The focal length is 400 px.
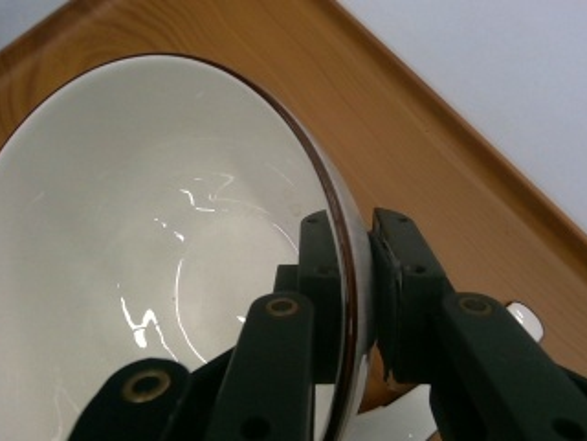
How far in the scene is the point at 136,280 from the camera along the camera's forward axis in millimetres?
183

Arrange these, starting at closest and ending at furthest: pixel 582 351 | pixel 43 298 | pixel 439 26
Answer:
pixel 582 351 < pixel 43 298 < pixel 439 26

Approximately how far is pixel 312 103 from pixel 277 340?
0.538 feet

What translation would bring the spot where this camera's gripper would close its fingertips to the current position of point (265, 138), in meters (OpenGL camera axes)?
(-0.026, 0.033, -0.021)

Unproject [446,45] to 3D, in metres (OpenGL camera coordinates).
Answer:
(0.079, 0.091, -0.200)

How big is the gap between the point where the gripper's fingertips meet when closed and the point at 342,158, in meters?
0.090

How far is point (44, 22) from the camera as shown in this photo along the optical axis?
0.839 feet

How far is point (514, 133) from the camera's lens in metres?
0.180

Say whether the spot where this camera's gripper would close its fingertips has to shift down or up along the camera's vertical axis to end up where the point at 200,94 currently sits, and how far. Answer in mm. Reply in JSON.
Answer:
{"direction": "up", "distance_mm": 45}

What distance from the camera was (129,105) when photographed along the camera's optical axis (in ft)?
0.459

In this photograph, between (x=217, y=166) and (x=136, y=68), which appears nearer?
(x=136, y=68)

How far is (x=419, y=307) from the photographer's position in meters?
0.074

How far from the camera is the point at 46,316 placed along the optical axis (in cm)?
16.9

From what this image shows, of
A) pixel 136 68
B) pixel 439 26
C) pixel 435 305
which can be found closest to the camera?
pixel 435 305

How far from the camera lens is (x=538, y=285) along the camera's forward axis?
15.7cm

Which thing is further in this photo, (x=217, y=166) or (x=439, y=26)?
(x=439, y=26)

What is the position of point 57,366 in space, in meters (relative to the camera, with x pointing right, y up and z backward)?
(-0.094, -0.058, -0.165)

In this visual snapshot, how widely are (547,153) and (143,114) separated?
171mm

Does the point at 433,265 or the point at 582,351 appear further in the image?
the point at 582,351

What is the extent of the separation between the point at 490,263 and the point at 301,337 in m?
0.130

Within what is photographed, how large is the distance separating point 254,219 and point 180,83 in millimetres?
68

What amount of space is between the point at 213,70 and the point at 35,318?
129 mm

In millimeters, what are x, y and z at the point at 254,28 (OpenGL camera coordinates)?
(-22, 109, -228)

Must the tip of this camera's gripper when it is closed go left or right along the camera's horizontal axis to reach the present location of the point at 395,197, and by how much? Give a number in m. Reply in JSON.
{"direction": "right", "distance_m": 0.031}

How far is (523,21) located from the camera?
194mm

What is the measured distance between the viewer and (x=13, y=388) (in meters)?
0.148
